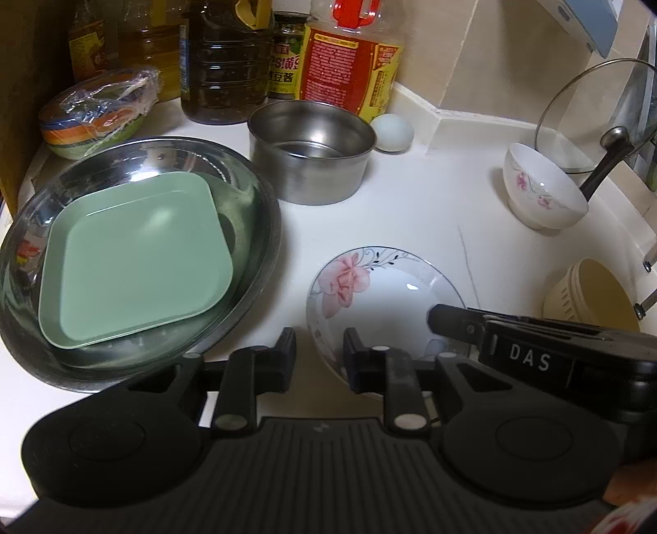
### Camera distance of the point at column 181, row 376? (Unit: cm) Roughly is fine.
About 8 cm

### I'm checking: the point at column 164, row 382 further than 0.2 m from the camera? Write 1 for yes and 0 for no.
0

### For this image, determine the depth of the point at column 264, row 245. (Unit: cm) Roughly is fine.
About 17 cm

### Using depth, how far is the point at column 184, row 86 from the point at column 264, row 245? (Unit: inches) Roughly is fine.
About 10 in

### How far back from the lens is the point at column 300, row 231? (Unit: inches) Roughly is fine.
About 9 in

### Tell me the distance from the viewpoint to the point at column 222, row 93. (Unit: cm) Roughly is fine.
About 29 cm

